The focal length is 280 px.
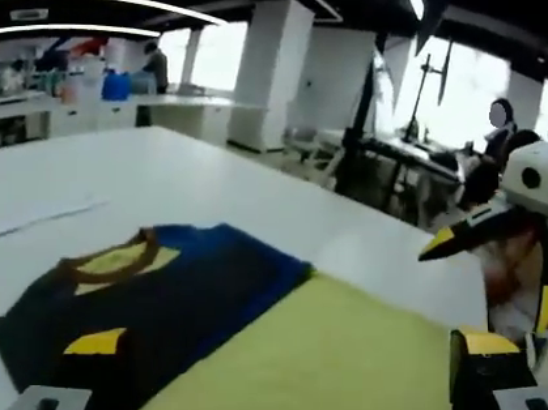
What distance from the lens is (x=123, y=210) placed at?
0.40 metres

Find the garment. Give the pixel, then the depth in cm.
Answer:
(154,302), 23.9 cm

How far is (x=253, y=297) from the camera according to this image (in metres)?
0.28

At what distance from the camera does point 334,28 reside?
4084 millimetres

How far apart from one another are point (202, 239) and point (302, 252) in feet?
0.46

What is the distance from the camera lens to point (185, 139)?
0.90 m

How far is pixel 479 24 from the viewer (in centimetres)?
259.5

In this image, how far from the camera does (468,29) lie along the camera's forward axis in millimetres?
2842

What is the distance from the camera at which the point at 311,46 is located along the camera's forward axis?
4.31 meters

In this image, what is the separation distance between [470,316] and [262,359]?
291 millimetres

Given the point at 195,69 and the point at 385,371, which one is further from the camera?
the point at 195,69

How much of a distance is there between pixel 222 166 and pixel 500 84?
14.711 ft

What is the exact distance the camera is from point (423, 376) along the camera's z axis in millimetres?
197

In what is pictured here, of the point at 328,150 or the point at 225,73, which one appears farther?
the point at 225,73

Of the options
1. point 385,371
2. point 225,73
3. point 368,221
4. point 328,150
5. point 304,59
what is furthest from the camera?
point 225,73

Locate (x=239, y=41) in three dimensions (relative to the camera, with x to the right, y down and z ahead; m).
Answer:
(-0.664, -3.033, 4.475)

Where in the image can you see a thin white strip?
[30,221]

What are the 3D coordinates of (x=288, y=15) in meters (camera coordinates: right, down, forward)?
(0.172, -2.908, 3.518)

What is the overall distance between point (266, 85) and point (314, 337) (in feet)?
13.75
